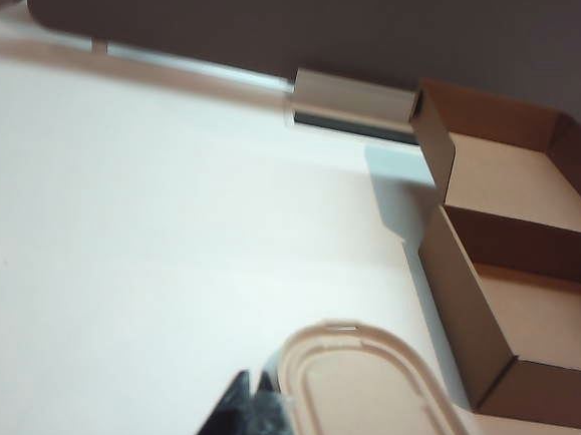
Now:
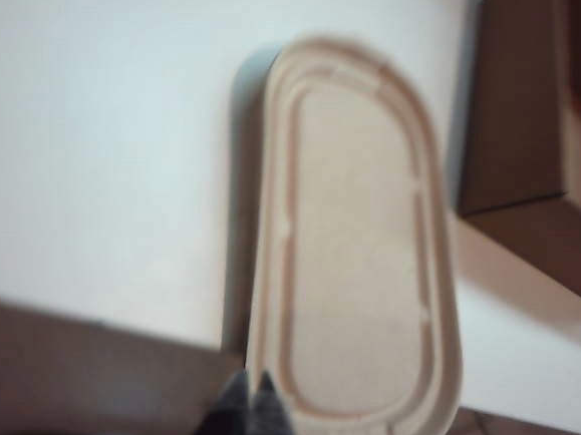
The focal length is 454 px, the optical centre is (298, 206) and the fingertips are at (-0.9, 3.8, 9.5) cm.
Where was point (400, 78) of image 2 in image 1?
[372, 330]
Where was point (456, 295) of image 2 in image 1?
out of view
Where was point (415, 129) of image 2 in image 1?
[403, 359]
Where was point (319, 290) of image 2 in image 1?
out of view
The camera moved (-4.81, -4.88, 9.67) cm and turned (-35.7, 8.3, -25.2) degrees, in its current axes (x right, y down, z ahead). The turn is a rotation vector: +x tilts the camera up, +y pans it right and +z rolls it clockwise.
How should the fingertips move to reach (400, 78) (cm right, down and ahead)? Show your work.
Match in image 1: (372, 330)
Lens distortion: small
Corrected for the turn = (372, 330) rotated by (35.7, -8.3, 25.2) degrees = (310, 52)
Disparity in x = 310 - 400 = -90 px
Pixels from centre = 310 - 298 = 12 px
Depth = (focal length * move right - pixels from centre * move ahead) / disparity = (454 * (-4.81) - 12 * 9.67) / (-90) = (-2183.74 - 116.04) / (-90) = -2299.78 / (-90) = 25.6 cm
Right of the camera = (x - centre x) * depth / focal length = (400 - 298) * 25.6 / 454 = 5.8 cm
Down from the camera = (y - centre y) * depth / focal length = (78 - 206) * 25.6 / 454 = -7.2 cm
From the fingertips = (right, down, depth) - fingertips = (5.8, -7.2, 25.6) - (-0.9, 3.8, 9.5) = (6.7, -11.0, 16.1) cm
Between the fingers? no
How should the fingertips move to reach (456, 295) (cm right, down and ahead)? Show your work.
Match in image 1: out of view, so can't triangulate
Depth by eye ≈ 24.4 cm
Right of the camera = (x - centre x) * depth / focal length = (456 - 298) * 24.4 / 454 = 8.5 cm
Down from the camera = (y - centre y) * depth / focal length = (295 - 206) * 24.4 / 454 = 4.8 cm
From the fingertips = (right, down, depth) - fingertips = (8.5, 4.8, 24.4) - (-0.9, 3.8, 9.5) = (9.4, 1.0, 14.9) cm
Between the fingers? no
